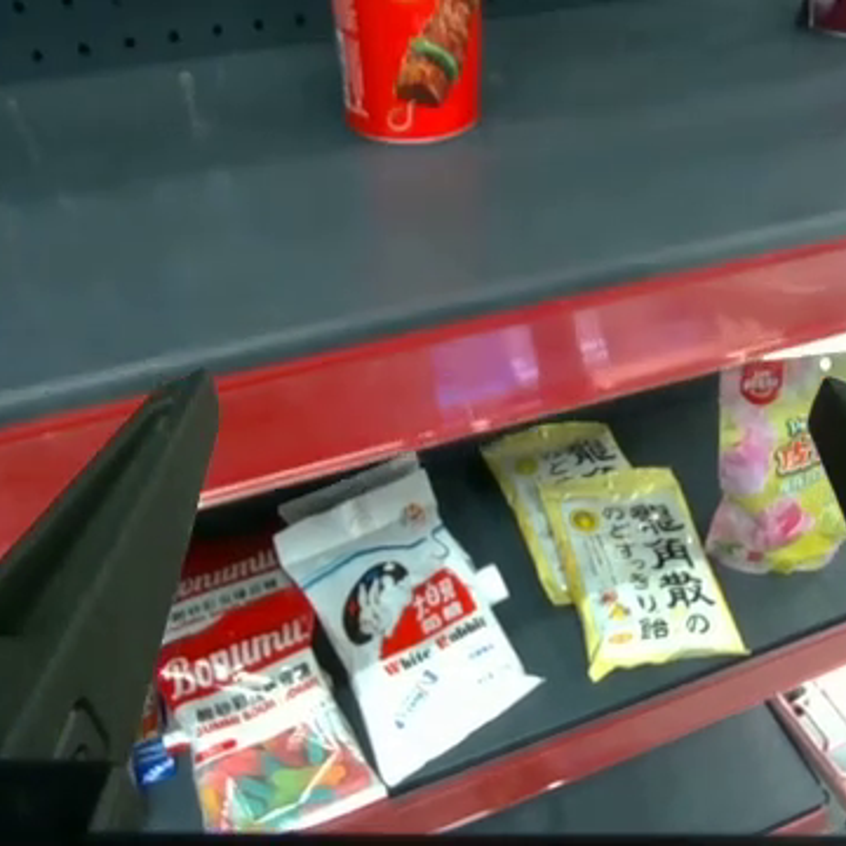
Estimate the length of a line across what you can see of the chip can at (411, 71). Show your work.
Physical size ≈ 6.4 cm
Opposite edges: (344, 71), (480, 71)
Apparent size = 480 - 344 = 136 px
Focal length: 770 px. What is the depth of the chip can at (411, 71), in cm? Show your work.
Distance = focal length * physical size / apparent size = 770 * 6.4 / 136 = 36.2 cm
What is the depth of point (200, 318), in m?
0.265
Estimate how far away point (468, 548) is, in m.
0.691
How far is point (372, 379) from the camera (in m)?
0.258
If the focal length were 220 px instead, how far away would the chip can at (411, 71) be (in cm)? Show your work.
Distance = focal length * physical size / apparent size = 220 * 6.4 / 136 = 10.4 cm
